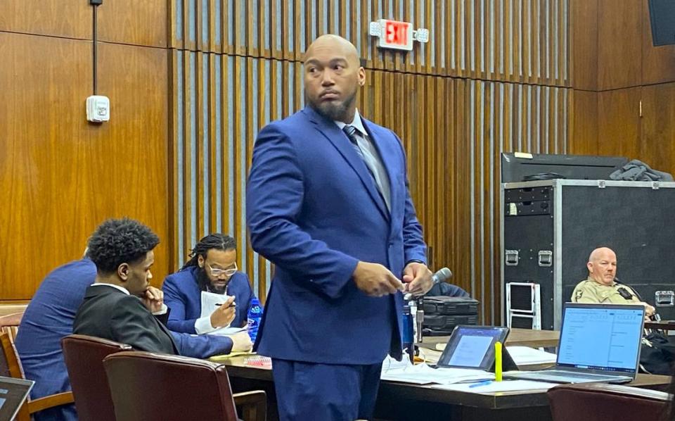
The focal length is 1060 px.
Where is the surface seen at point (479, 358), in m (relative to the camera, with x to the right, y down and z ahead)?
(0.42, 0.44, 3.15)

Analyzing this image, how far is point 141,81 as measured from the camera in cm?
655

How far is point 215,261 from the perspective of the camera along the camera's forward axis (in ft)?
16.5

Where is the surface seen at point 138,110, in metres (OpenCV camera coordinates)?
(-1.22, -0.61, 6.53)

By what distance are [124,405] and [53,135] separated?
4113mm

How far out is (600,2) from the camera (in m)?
8.77

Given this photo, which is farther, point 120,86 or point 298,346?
point 120,86

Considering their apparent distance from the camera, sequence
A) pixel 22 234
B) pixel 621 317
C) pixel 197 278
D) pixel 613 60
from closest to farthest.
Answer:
pixel 621 317
pixel 197 278
pixel 22 234
pixel 613 60

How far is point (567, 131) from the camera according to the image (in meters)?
8.62

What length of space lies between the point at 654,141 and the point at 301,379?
6449 millimetres

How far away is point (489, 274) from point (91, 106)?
3389mm

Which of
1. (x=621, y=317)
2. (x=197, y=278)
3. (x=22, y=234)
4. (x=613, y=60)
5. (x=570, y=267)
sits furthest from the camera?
(x=613, y=60)

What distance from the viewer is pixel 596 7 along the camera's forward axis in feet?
28.8

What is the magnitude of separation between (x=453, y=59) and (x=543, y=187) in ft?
4.29

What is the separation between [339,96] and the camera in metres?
2.65

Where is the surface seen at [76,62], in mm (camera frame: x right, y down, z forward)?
(-1548, -877, 6305)

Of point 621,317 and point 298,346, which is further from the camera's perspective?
point 621,317

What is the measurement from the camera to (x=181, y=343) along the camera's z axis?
3592 millimetres

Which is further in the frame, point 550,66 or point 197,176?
point 550,66

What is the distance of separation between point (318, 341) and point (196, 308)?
244 cm

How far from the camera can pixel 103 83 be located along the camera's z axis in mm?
6395

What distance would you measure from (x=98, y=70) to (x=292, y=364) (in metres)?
4.21

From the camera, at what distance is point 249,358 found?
3555mm
